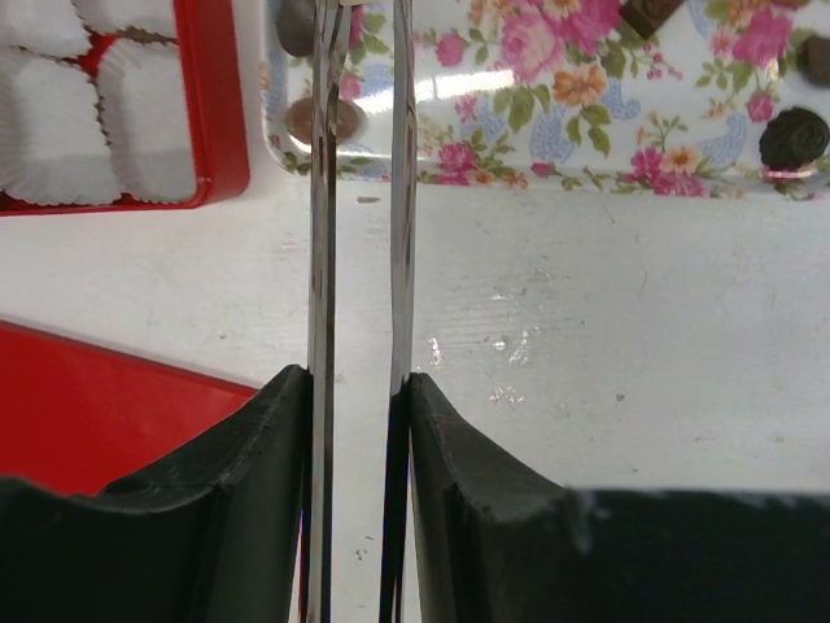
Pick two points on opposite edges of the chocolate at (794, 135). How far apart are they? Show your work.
True size ≈ 3.0 cm
Endpoints: (794, 107), (794, 171)
Size in pixels = 171 − 107 = 64 px
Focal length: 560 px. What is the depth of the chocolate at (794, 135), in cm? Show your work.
Depth = focal length × true size / size in pixels = 560 × 3.0 / 64 = 26.2 cm
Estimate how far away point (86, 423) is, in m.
0.377
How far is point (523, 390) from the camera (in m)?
0.334
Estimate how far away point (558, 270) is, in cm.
31.1
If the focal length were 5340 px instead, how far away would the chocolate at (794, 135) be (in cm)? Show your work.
Depth = focal length × true size / size in pixels = 5340 × 3.0 / 64 = 250.3 cm
